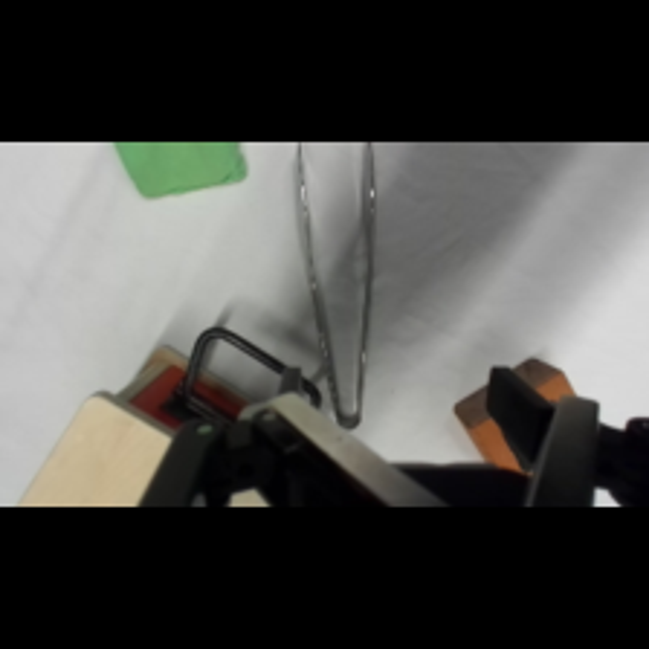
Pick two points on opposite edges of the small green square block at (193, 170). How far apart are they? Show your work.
Actual size ≈ 8.8 cm
Opposite edges: (126, 170), (244, 170)
Apparent size = 244 − 126 = 118 px
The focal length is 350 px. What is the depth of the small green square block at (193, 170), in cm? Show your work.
Distance from the camera = focal length × actual size ÷ apparent size = 350 × 8.8 ÷ 118 = 26.1 cm
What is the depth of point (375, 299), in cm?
31.0
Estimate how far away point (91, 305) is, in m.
0.298
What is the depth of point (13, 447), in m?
0.321
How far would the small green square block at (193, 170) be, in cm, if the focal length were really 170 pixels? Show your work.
Distance from the camera = focal length × actual size ÷ apparent size = 170 × 8.8 ÷ 118 = 12.7 cm
